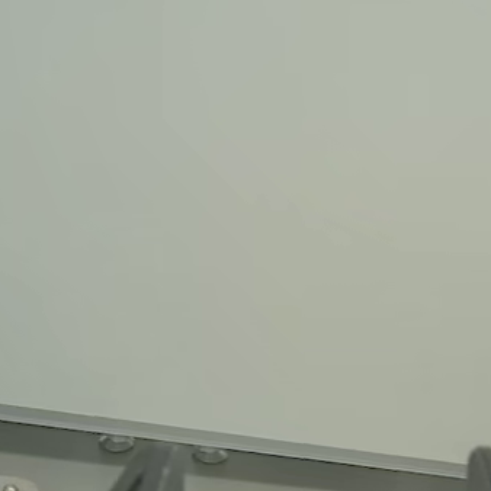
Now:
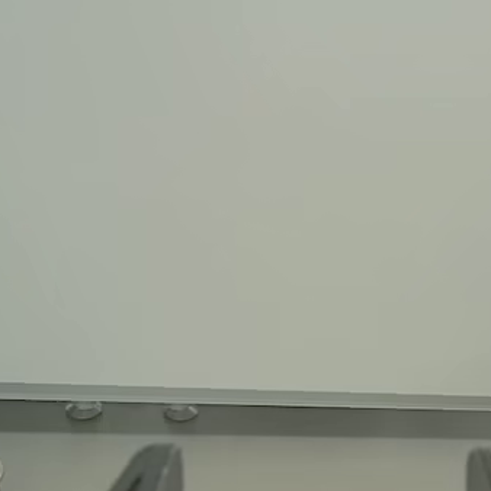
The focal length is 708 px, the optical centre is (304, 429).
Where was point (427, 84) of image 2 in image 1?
[483, 174]
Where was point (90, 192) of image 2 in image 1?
[154, 242]
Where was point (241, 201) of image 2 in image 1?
[295, 263]
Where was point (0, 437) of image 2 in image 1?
[34, 462]
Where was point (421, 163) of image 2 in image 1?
[470, 245]
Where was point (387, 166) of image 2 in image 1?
[436, 245]
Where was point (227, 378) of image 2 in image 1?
[260, 428]
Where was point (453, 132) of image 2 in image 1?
out of view
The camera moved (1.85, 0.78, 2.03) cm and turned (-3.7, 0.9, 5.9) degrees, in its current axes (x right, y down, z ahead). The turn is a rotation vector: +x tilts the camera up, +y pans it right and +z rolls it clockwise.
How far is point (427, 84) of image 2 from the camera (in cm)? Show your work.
Same point in image 1: (483, 174)
Lens distortion: small
Without the rotation = (483, 174) rotated by (3.7, -0.9, -5.9) degrees = (446, 105)
Disparity in y = 105 - 84 = 21 px
Pixels from centre = 105 - 429 = -324 px
Depth = (focal length × move down - pixels from centre × move ahead) / disparity = (708 × 0.78 - (-324) × 2.03) / 21 = (552.24 - (-657.72)) / 21 = 1209.96 / 21 = 57.6 cm
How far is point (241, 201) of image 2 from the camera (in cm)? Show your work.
Same point in image 1: (295, 263)
Lens distortion: small
Without the rotation = (295, 263) rotated by (3.7, -0.9, -5.9) degrees = (264, 216)
Disparity in x = 264 - 241 = 23 px
Pixels from centre = 264 - 304 = -40 px
Depth = (focal length × move right - pixels from centre × move ahead) / disparity = (708 × 1.85 - (-40) × 2.03) / 23 = (1309.8 - (-81.2)) / 23 = 1391 / 23 = 60.5 cm
